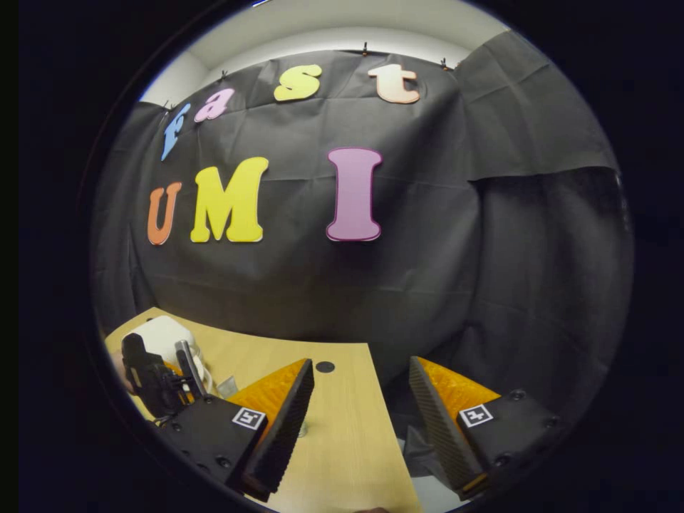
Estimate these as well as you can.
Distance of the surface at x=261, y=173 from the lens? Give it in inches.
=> 28.4in
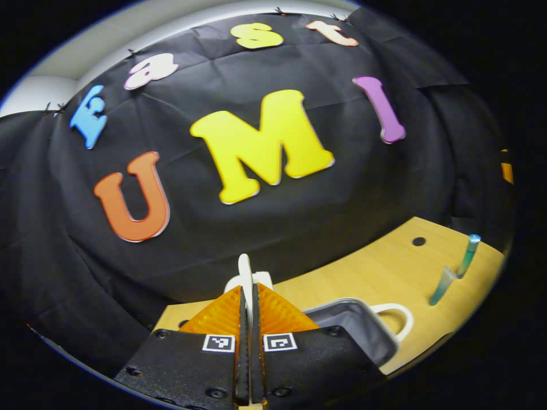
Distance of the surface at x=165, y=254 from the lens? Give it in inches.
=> 20.9in
